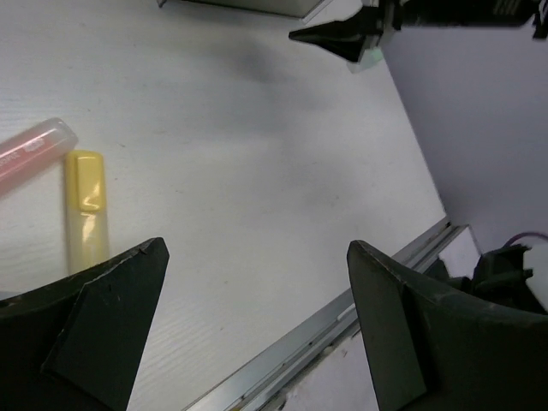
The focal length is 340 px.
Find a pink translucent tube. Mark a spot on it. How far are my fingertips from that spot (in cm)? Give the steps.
Where the fingertips would meet: pixel (255, 246), depth ≈ 14.9 cm
Pink translucent tube: pixel (34, 151), depth ≈ 20.9 cm
Forward = object depth - fingertip depth = 20.9 - 14.9 = 6.0 cm
Right of the fingertips ≈ -14.1 cm
Down from the fingertips ≈ -5.3 cm
Straight-line distance = sqrt(forward^2 + right^2 + down^2) = sqrt(6.0^2 + (-14.1)^2 + (-5.3)^2) = 16.2 cm
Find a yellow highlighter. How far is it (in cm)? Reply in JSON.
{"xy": [86, 201], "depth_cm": 21.8}
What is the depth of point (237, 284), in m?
0.296
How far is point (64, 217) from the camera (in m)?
0.221
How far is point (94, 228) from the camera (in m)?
0.220
